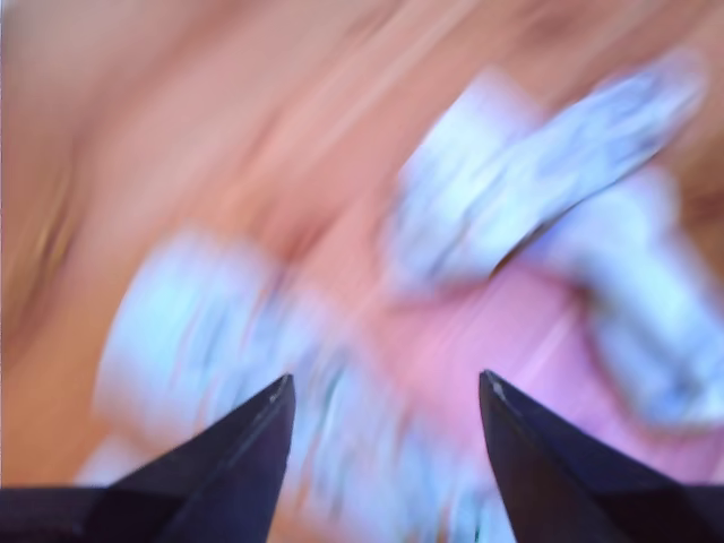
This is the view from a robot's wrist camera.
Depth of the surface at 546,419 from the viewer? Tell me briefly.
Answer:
Around 10.2 centimetres.
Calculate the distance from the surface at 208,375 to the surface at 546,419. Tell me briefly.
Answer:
About 23.1 centimetres.
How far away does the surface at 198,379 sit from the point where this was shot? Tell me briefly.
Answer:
Roughly 29.2 centimetres from the viewpoint.
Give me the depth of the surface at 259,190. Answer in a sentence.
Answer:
The surface at 259,190 sits about 36.1 centimetres away.
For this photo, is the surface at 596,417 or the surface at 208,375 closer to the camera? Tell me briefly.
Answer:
Going with the surface at 596,417.
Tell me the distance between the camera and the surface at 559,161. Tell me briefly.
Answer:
About 30.8 centimetres from the camera.
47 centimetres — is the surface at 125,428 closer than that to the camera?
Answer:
yes
